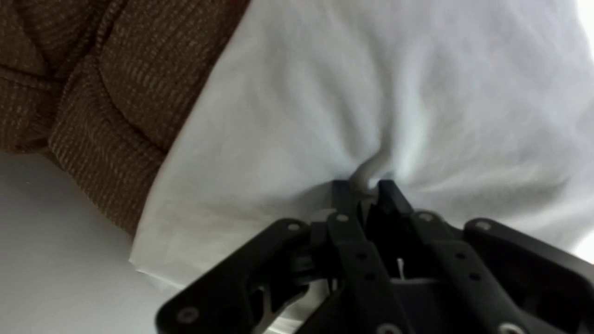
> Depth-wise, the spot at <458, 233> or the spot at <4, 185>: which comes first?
I'd say the spot at <458, 233>.
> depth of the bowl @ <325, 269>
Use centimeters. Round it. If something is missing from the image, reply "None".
None
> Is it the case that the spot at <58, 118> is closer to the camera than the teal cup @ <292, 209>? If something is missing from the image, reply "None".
None
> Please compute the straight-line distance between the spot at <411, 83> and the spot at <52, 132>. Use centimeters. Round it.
Estimated: 20 centimeters.
